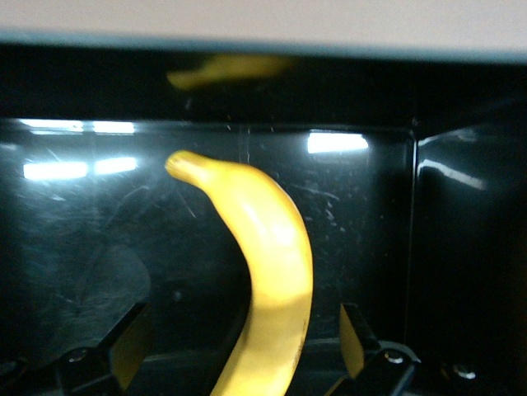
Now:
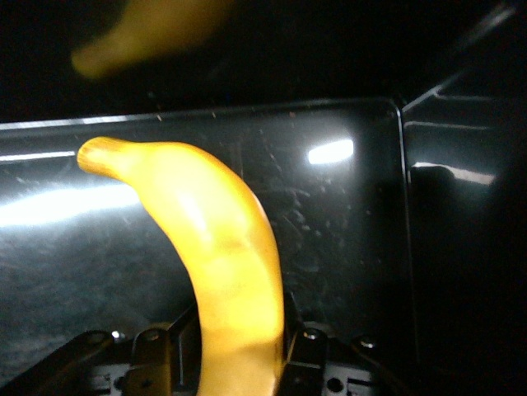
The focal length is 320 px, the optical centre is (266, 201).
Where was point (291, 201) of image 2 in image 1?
[325, 203]
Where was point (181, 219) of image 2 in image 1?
[254, 214]
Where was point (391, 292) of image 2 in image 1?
[392, 278]
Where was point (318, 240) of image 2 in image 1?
[341, 234]
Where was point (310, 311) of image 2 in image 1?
[329, 287]
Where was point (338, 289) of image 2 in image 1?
[352, 272]
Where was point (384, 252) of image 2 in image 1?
[390, 248]
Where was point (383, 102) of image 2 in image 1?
[404, 132]
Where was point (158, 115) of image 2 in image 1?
[228, 125]
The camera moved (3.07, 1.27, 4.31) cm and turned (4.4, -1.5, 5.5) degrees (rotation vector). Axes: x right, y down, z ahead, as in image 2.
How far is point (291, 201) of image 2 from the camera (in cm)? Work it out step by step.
In image 1: (325, 203)
Lens distortion: small
Without the rotation = (325, 203) rotated by (-4.4, 1.5, -5.5) degrees = (335, 222)
Disparity in x = 335 - 291 = 44 px
Pixels from centre = 335 - 266 = 69 px
Depth = (focal length * move right - pixels from centre * move ahead) / disparity = (320 * 3.07 - 69 * 4.31) / 44 = (982.4 - 297.39) / 44 = 685.01 / 44 = 15.6 cm
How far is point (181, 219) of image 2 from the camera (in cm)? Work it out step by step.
In image 1: (254, 214)
Lens distortion: small
Without the rotation = (254, 214) rotated by (-4.4, 1.5, -5.5) degrees = (265, 239)
Disparity in x = 265 - 181 = 84 px
Pixels from centre = 265 - 266 = -1 px
Depth = (focal length * move right - pixels from centre * move ahead) / disparity = (320 * 3.07 - (-1) * 4.31) / 84 = (982.4 - (-4.31)) / 84 = 986.71 / 84 = 11.7 cm
